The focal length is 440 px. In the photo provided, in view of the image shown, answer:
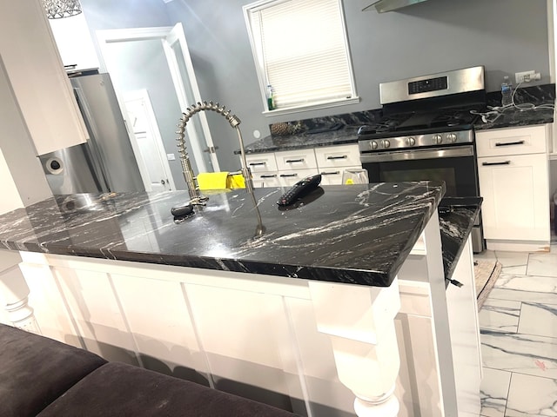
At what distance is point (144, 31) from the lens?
4.34m

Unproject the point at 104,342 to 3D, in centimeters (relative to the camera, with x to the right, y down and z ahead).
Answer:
(-68, 53, 174)

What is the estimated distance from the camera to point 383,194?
1.19 metres

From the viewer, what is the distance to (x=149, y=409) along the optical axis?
1.07 metres

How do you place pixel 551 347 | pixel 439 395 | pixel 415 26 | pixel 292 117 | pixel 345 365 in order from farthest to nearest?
pixel 292 117 > pixel 415 26 > pixel 551 347 > pixel 439 395 > pixel 345 365

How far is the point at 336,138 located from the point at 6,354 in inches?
110

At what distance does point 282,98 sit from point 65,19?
2022 mm

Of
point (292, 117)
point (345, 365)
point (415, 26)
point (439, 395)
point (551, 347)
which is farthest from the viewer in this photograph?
point (292, 117)

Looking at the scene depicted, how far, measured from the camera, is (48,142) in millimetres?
2391

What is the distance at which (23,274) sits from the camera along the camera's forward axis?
1.87 metres

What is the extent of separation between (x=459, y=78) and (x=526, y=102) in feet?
1.69

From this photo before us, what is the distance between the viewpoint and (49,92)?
8.17ft

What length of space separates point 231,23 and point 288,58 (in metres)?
0.68

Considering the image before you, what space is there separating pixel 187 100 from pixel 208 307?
3.66m

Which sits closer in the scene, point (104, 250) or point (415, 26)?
point (104, 250)

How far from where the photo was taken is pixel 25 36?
7.83ft

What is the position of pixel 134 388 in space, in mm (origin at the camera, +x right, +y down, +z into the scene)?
(-380, 476, 1162)

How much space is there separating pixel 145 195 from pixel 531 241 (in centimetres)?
269

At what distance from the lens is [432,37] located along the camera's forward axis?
138 inches

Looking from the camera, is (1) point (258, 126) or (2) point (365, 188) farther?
(1) point (258, 126)

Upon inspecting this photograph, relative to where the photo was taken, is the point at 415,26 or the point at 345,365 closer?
the point at 345,365

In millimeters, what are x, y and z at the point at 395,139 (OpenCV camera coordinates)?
(851, -503, 3207)

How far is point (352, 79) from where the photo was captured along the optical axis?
392 cm
